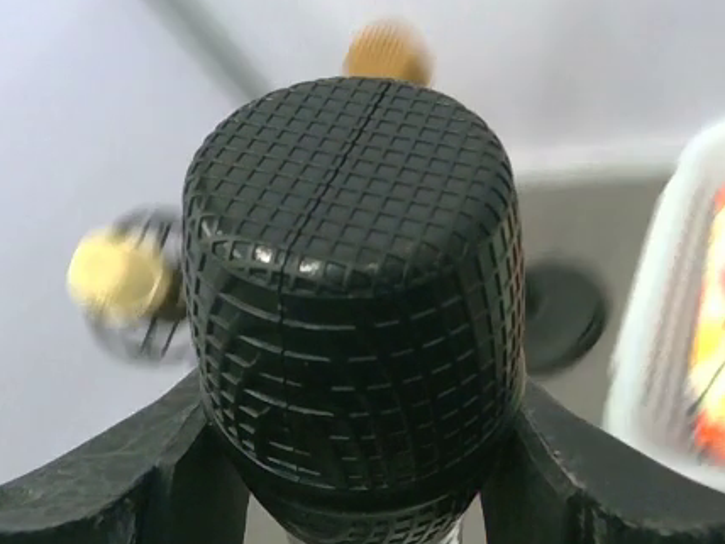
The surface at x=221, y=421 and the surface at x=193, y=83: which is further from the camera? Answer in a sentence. I think the surface at x=193, y=83.
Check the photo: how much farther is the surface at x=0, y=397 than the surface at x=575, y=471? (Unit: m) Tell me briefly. 0.608 metres, approximately.
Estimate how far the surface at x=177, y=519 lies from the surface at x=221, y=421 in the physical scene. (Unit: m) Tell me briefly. Somewhere around 0.014 metres.
